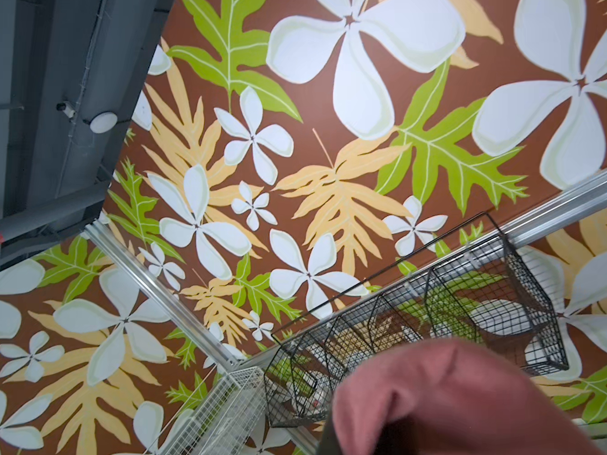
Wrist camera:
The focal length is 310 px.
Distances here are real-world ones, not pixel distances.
As the crow flies, the point at (168, 297) to the point at (567, 58) is 98cm.
The z-distance from the camera to the point at (375, 240) is 52cm.
The distance from the camera to the point at (381, 222) is 49cm.
